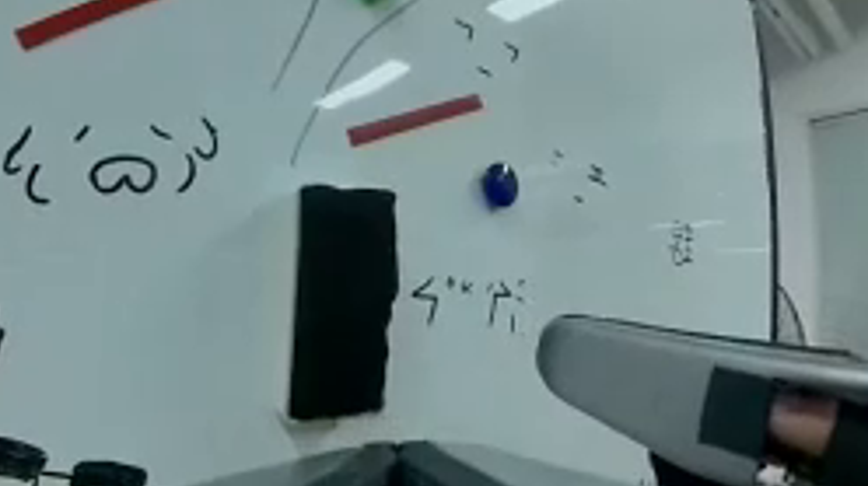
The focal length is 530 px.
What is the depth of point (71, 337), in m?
0.20
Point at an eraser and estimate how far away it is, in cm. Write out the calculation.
Position in the image: (341, 302)
Edges: (338, 416), (351, 189)
Apparent size = √((351 − 338)² + (416 − 189)²) = 227 px
True size ≈ 12.1 cm
Distance = focal length × true size ÷ apparent size = 530 × 12.1 ÷ 227 = 28.3 cm
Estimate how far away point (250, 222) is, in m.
0.25
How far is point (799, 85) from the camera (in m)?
2.40
